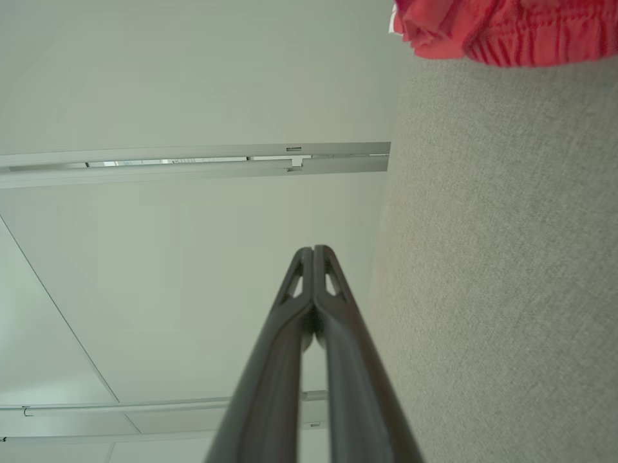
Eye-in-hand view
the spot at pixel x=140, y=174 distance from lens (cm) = 71
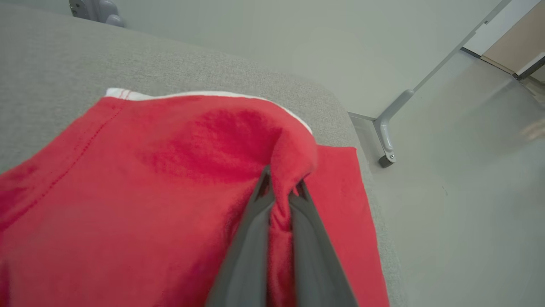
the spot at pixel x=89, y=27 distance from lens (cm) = 24
